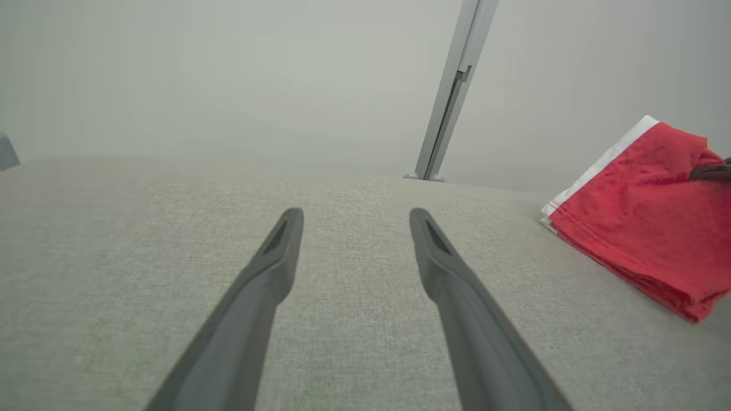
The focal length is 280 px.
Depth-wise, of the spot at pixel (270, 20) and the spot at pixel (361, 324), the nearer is the spot at pixel (361, 324).
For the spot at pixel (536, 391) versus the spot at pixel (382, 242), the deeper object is the spot at pixel (382, 242).
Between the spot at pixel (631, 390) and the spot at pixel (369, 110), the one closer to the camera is the spot at pixel (631, 390).
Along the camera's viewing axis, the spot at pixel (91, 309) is 0.162m out.
